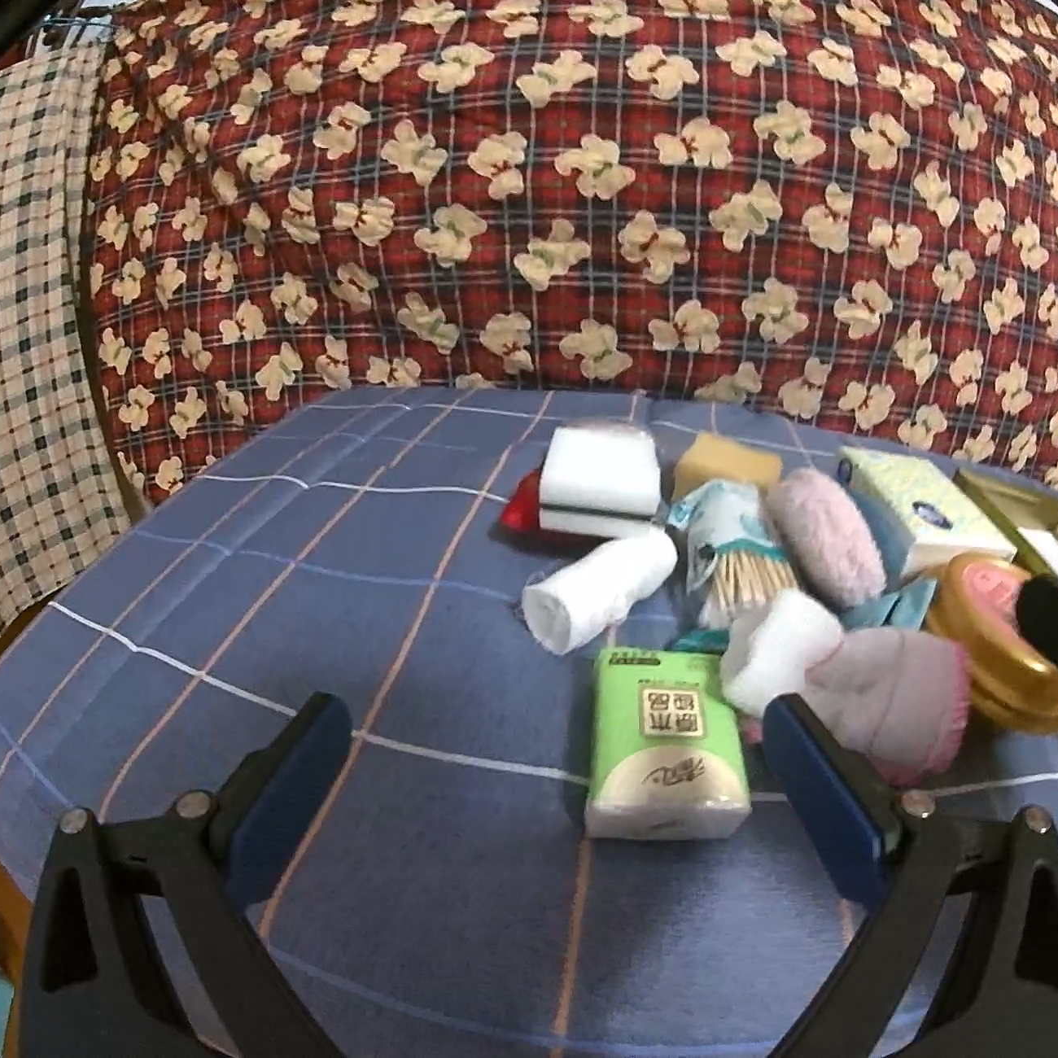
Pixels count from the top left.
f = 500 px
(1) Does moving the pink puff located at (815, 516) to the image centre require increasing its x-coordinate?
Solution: no
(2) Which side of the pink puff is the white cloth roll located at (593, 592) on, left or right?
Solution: left
